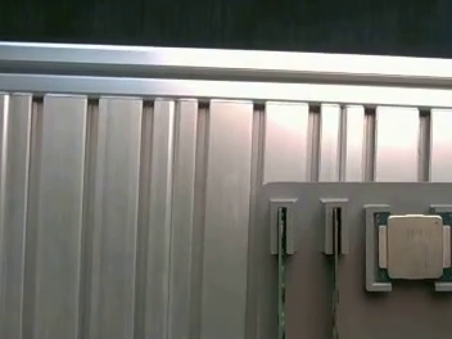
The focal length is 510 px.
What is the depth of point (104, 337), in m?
0.356
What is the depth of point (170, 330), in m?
0.357
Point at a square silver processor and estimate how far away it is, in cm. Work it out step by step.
Pixel: (414, 234)
Endpoints: (414, 215), (414, 279)
Size in pixels = 279 - 215 = 64 px
Physical size: about 4.3 cm
Depth = focal length * physical size / size in pixels = 510 * 4.3 / 64 = 34.3 cm
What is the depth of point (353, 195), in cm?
35.6
